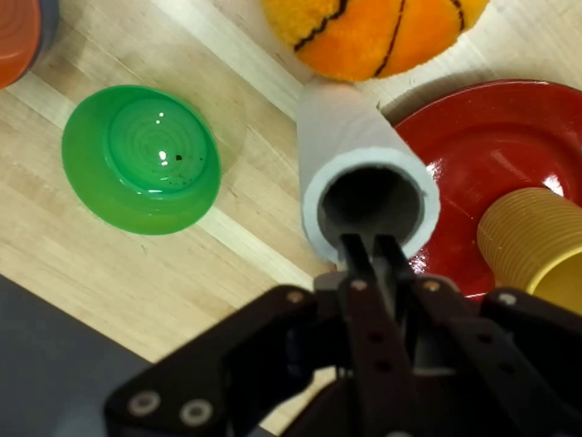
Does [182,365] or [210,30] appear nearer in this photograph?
[182,365]

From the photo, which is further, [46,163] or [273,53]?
[46,163]

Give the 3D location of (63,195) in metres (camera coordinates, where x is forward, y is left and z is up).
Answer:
(0.394, 0.201, 0.021)

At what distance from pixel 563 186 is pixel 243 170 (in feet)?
0.87

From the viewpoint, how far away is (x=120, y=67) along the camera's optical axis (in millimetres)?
344

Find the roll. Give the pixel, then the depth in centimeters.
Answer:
[339, 130], 19.3 centimeters

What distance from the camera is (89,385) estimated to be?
6.201ft

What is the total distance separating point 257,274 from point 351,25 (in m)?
0.25

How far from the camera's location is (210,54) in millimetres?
339

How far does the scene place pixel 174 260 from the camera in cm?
42.0

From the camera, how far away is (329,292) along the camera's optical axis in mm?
132

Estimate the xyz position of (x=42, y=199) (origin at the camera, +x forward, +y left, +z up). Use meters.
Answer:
(0.396, 0.222, 0.017)

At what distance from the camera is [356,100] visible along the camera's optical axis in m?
0.24

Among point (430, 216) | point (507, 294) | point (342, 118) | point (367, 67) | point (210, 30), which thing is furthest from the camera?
point (210, 30)

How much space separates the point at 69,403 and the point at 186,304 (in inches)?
73.86

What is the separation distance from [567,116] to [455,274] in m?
0.16

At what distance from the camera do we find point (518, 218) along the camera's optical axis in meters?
0.34

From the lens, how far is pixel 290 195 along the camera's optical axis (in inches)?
15.25

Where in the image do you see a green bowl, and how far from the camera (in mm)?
(143, 209), 372 mm
